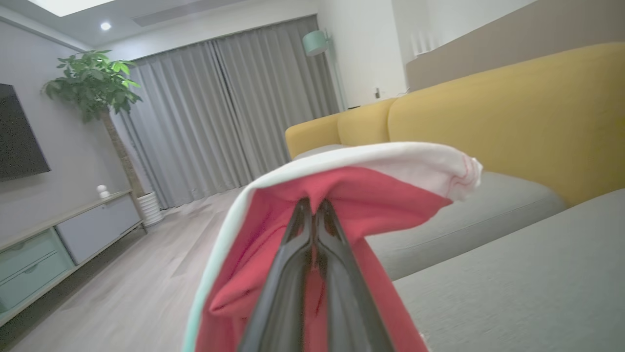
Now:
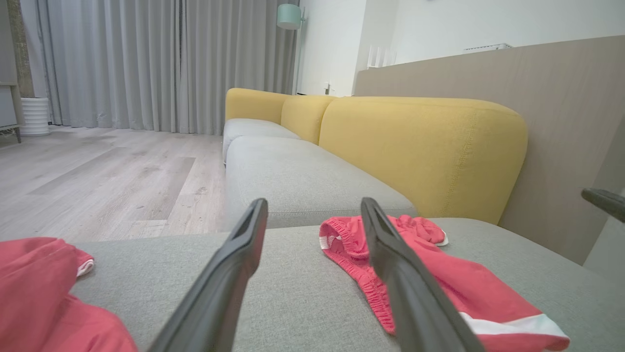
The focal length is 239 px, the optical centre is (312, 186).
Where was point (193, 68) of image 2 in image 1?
[249, 123]
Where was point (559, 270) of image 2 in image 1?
out of view
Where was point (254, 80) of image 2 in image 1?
[302, 112]
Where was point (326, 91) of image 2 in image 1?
[376, 95]
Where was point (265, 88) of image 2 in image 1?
[314, 115]
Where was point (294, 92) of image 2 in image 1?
[341, 108]
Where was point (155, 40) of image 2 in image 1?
[214, 114]
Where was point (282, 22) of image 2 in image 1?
[311, 51]
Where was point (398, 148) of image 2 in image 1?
[501, 131]
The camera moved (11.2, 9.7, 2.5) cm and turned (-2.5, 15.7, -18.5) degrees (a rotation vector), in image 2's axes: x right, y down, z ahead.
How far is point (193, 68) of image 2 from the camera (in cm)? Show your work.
Match in image 1: (249, 123)
Lens distortion: small
With the camera's turn undone = (249, 123) rotated by (2.5, -15.7, 18.5) degrees = (201, 74)
Shift in x = 201 - 193 = 8 px, too small to triangulate
Depth ~ 299.7 cm
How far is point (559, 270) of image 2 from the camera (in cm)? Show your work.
Match in image 1: out of view, so can't triangulate
Depth ~ 40.8 cm
